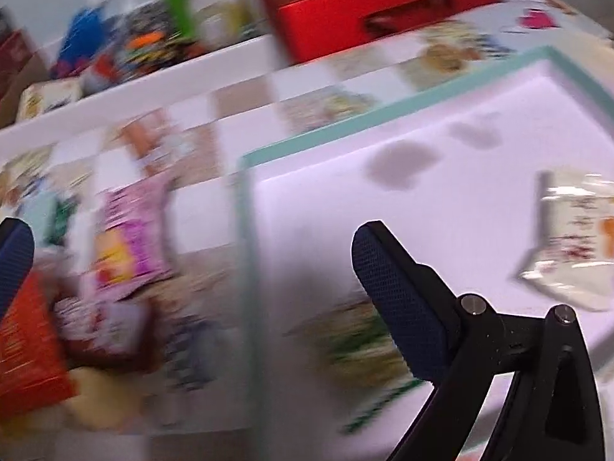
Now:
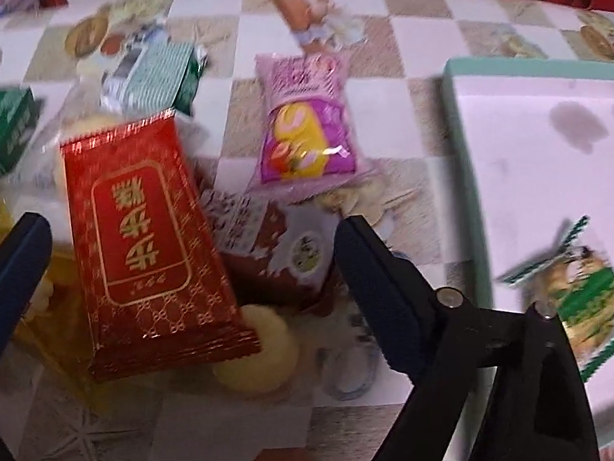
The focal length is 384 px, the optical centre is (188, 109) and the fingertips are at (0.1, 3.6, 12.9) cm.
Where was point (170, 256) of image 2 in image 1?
[27, 344]
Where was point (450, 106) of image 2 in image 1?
[247, 197]
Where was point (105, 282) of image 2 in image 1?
out of view
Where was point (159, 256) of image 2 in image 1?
[22, 344]
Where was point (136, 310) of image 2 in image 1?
[12, 374]
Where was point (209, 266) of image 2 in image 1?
[45, 346]
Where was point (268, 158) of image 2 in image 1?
[98, 271]
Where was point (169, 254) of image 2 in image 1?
[27, 343]
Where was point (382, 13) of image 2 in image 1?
[210, 119]
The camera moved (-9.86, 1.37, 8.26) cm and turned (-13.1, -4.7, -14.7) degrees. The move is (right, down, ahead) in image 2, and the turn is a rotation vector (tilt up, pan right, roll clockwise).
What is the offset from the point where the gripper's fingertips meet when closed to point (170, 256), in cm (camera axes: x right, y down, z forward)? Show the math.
Same point in image 1: (27, 344)
Lens distortion: too large to triangulate
Estimated depth ≈ 13.0 cm
Right of the camera ≈ -0.7 cm
Down from the camera ≈ 5.2 cm
From the fingertips = (right, down, depth) − fingertips = (-0.7, 5.2, 13.0) − (0.1, 3.6, 12.9) = (-0.8, 1.6, 0.1) cm
Between the fingers? maybe
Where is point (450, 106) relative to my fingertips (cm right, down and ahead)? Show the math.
Same point in image 1: (247, 197)
Lens distortion: too large to triangulate
Estimated depth ≈ 18.4 cm
Right of the camera ≈ 15.1 cm
Down from the camera ≈ -0.2 cm
From the fingertips = (right, down, depth) − fingertips = (15.1, -0.2, 18.4) − (0.1, 3.6, 12.9) = (15.0, -3.8, 5.5) cm
Between the fingers? no
